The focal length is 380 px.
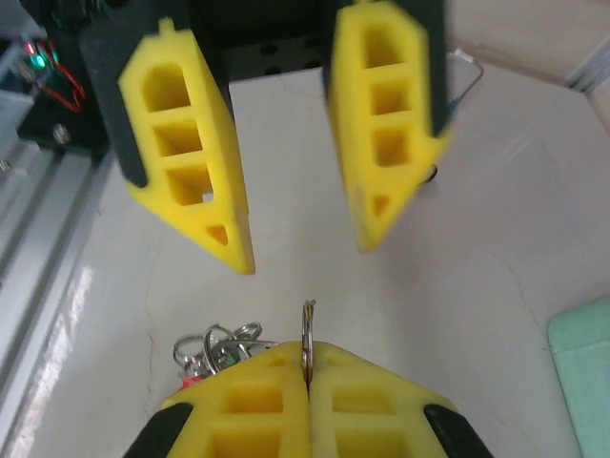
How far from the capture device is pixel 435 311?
342 mm

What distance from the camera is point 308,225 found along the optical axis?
13.89 inches

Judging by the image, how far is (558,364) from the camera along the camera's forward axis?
0.339 m

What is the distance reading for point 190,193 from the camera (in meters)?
0.103

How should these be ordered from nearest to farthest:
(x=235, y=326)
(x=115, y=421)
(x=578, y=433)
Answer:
(x=115, y=421)
(x=235, y=326)
(x=578, y=433)

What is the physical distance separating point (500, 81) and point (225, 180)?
2.180 ft

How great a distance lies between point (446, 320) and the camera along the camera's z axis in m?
0.341

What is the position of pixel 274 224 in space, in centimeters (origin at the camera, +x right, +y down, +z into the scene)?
(-2.6, -0.4, 34.3)

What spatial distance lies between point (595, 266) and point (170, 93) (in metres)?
0.514

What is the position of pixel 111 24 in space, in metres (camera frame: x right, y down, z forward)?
(-0.045, -0.048, 0.087)

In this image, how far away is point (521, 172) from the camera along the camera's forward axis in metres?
0.494

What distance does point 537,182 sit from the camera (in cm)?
49.2

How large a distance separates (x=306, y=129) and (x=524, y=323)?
30.1 cm

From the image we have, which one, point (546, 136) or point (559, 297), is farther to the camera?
point (546, 136)

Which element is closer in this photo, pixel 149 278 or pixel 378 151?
pixel 378 151

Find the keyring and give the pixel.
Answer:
(308, 321)

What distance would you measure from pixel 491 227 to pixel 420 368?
200 millimetres

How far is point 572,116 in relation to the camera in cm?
61.9
